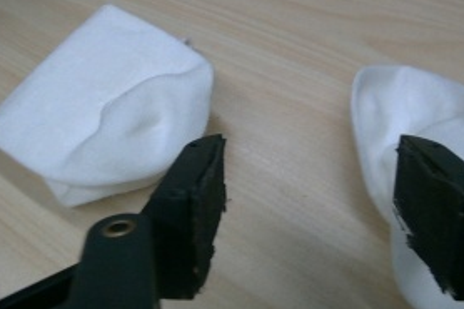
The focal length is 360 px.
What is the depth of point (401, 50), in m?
0.185
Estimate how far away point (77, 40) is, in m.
0.171
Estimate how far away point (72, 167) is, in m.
0.134
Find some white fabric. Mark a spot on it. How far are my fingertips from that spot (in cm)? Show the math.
Where the fingertips would meet: at (306, 159), depth ≈ 11.2 cm
White fabric: at (97, 121), depth ≈ 14.8 cm
Forward = object depth − fingertip depth = 14.8 − 11.2 = 3.6 cm
Right of the fingertips ≈ -8.2 cm
Down from the fingertips ≈ -1.4 cm
Total distance = √(forward² + right² + down²) = √(3.6² + (-8.2)² + (-1.4)²) = 9.1 cm
